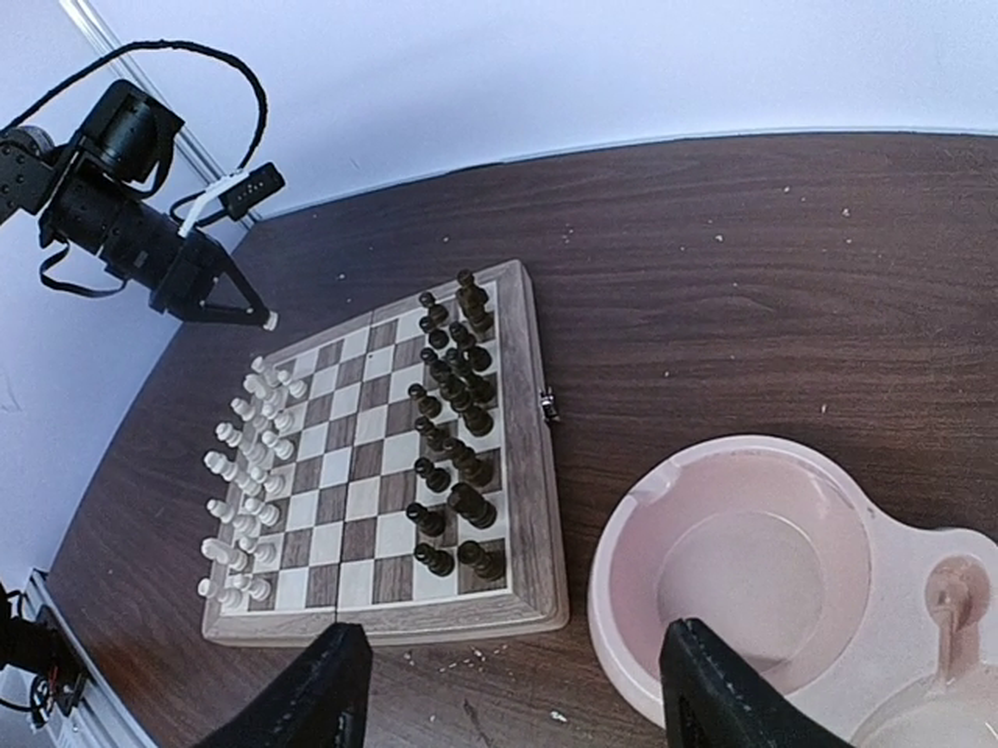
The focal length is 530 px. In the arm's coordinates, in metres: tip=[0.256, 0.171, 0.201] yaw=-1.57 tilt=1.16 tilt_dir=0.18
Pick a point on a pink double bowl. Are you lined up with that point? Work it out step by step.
Pink double bowl: at (861, 611)
Where the gripper would land if lowered straight down: (646, 696)
Offset right in the picture ≈ 0.097 m
Offset up in the picture ≈ 0.015 m
Picture right, in the arm's axes = (cos(yaw), sin(yaw)) = (cos(-1.57), sin(-1.57)) = (0.001, -1.000)
Picture up, in the arm's axes = (-sin(yaw), cos(yaw)) = (1.000, 0.001)
Move = offset right × picture right + offset up × picture up = 0.097 × (0.001, -1.000) + 0.015 × (1.000, 0.001) = (0.015, -0.097) m
New position = tip + move = (0.256, 0.171) + (0.015, -0.097) = (0.271, 0.074) m
Distance to move = √(0.015² + (-0.097)²) = 0.098 m
Lined up (within 0.02 m)? 0.098 ≥ 0.02, so no
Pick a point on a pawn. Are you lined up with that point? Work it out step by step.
Pawn: at (434, 560)
Where the gripper would land if lowered straight down: (646, 696)
Offset right in the picture ≈ -0.109 m
Offset up in the picture ≈ 0.083 m
Picture right, in the arm's axes = (cos(yaw), sin(yaw)) = (cos(-1.57), sin(-1.57)) = (0.001, -1.000)
Picture up, in the arm's axes = (-sin(yaw), cos(yaw)) = (1.000, 0.001)
Move = offset right × picture right + offset up × picture up = -0.109 × (0.001, -1.000) + 0.083 × (1.000, 0.001) = (0.083, 0.109) m
New position = tip + move = (0.256, 0.171) + (0.083, 0.109) = (0.339, 0.280) m
Distance to move = √(0.083² + 0.109²) = 0.137 m
Lined up (within 0.02 m)? 0.137 ≥ 0.02, so no
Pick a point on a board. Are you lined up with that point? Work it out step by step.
Board: at (345, 538)
Where the gripper would land if lowered straight down: (646, 696)
Offset right in the picture ≈ -0.190 m
Offset up in the picture ≈ 0.113 m
Picture right, in the arm's axes = (cos(yaw), sin(yaw)) = (cos(-1.57), sin(-1.57)) = (0.001, -1.000)
Picture up, in the arm's axes = (-sin(yaw), cos(yaw)) = (1.000, 0.001)
Move = offset right × picture right + offset up × picture up = -0.190 × (0.001, -1.000) + 0.113 × (1.000, 0.001) = (0.113, 0.190) m
New position = tip + move = (0.256, 0.171) + (0.113, 0.190) = (0.369, 0.361) m
Distance to move = √(0.113² + 0.190²) = 0.221 m
Lined up (within 0.02 m)? 0.221 ≥ 0.02, so no
